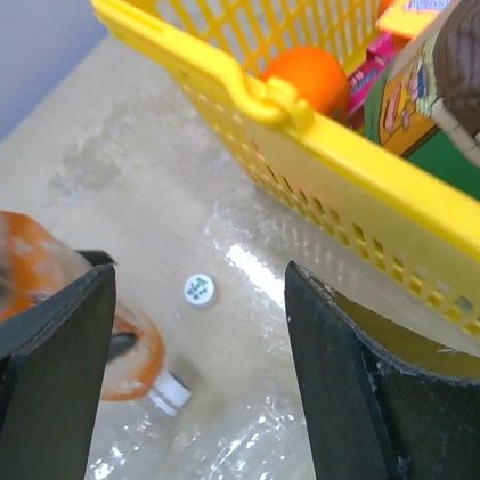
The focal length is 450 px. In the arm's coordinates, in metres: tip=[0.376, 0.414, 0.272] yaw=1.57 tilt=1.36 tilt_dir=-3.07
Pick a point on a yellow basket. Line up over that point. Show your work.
Yellow basket: at (209, 6)
Going straight down, the gripper lands at: (296, 376)
Gap right in the picture: about -0.012 m
Gap up in the picture: about 0.210 m
Picture right, in the arm's axes = (cos(yaw), sin(yaw)) = (cos(1.57), sin(1.57)) = (0.001, 1.000)
Picture up, in the arm's axes = (-sin(yaw), cos(yaw)) = (-1.000, 0.001)
Move = gap right * picture right + gap up * picture up = -0.012 * (0.001, 1.000) + 0.210 * (-1.000, 0.001) = (-0.210, -0.012) m
Goal = tip + move = (0.376, 0.414) + (-0.210, -0.012) = (0.166, 0.402) m
Distance to move = sqrt((-0.210)^2 + (-0.012)^2) = 0.210 m
Lined up already (within 0.02 m)? 0.210 >= 0.02, so no
